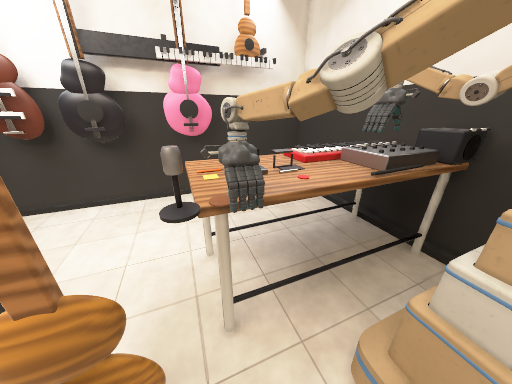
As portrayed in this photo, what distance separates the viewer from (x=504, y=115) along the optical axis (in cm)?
111.3

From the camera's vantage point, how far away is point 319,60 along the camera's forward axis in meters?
2.380

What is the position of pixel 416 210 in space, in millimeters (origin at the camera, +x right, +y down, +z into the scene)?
(1360, 157, 1610)

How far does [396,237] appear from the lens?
1710 millimetres

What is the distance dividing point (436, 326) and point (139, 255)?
171.7 centimetres

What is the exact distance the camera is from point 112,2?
176.5 centimetres

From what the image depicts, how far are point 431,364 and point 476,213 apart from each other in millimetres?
1247

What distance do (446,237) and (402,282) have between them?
577 mm

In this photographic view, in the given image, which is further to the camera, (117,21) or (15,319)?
(117,21)

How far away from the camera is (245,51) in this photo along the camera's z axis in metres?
2.175

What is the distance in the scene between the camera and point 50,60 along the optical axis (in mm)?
1747

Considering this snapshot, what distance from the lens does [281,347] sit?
90.4 centimetres

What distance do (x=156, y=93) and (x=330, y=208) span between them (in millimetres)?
2246

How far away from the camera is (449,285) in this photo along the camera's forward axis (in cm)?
53.3

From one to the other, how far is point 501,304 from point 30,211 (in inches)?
134.42

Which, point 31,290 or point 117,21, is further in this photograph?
point 117,21

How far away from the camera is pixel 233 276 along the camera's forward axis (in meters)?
1.299

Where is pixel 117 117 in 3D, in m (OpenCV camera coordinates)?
(-1.415, -0.761, 1.942)

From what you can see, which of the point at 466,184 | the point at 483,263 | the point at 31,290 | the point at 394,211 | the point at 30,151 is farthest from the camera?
the point at 30,151

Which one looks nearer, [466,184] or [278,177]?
[278,177]

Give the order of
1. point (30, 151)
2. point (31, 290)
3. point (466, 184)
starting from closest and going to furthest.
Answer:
point (31, 290), point (466, 184), point (30, 151)

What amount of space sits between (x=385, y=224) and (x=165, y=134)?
2.584 m

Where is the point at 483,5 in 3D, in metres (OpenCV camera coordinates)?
(0.294, -0.241, 0.246)
